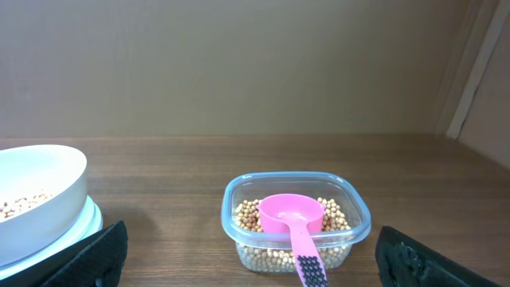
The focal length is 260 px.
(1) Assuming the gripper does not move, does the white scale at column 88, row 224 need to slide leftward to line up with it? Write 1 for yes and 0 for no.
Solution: 0
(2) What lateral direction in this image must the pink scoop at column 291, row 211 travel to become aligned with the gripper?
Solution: Left.
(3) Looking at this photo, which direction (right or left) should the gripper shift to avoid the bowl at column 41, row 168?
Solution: Right.
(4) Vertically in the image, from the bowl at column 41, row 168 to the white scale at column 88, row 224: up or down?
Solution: Down.
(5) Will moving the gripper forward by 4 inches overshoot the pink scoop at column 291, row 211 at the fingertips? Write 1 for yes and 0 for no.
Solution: 0
